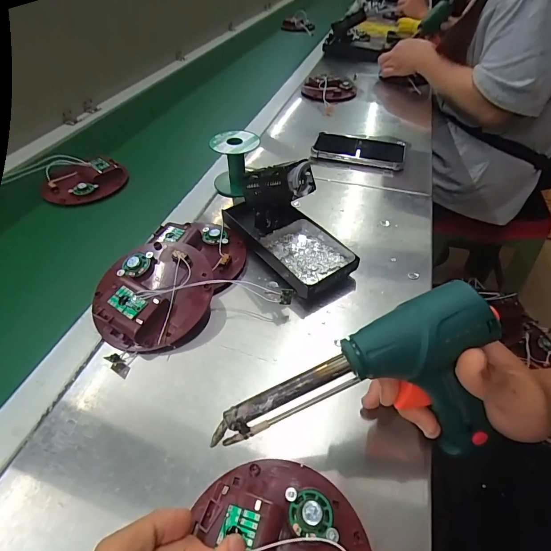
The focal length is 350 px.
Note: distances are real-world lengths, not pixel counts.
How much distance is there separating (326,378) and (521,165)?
84.4 cm

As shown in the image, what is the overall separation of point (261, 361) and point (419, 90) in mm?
813

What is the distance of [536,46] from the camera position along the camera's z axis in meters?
0.580

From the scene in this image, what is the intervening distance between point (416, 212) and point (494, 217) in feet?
1.769

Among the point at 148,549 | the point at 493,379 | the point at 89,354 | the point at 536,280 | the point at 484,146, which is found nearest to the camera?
the point at 148,549

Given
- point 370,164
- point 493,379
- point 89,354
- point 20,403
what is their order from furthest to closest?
1. point 370,164
2. point 89,354
3. point 20,403
4. point 493,379

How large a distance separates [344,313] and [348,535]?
0.614ft

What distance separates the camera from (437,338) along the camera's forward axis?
7.99 inches

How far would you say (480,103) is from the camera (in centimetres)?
68.4

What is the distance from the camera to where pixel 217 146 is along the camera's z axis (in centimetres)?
47.7

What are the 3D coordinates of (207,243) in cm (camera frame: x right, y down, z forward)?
(-8.2, -3.8, 42.2)

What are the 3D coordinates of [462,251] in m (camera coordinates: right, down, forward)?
(0.722, -0.092, 1.366)

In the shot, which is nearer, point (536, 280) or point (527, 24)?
point (527, 24)

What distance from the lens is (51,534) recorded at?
0.230m

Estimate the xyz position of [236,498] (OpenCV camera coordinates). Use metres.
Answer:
(-0.025, 0.143, 0.227)

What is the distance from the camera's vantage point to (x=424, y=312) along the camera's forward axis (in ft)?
0.689

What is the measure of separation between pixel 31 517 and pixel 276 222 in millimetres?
338

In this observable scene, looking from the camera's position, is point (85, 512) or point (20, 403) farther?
point (20, 403)

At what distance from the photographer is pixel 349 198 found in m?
0.498

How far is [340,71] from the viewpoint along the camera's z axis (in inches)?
42.19

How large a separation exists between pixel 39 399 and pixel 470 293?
336 mm

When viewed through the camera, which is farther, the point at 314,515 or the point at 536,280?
the point at 536,280

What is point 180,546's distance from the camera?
0.634ft
